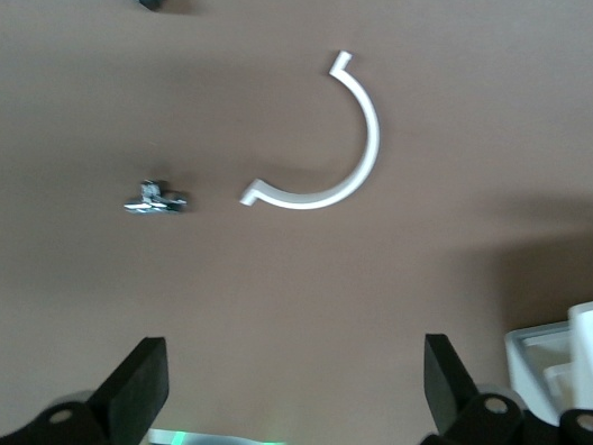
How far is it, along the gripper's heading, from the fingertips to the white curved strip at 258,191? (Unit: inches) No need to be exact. 13 inches.
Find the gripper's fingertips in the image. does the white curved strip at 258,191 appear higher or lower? Higher.
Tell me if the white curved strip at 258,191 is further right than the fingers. No.
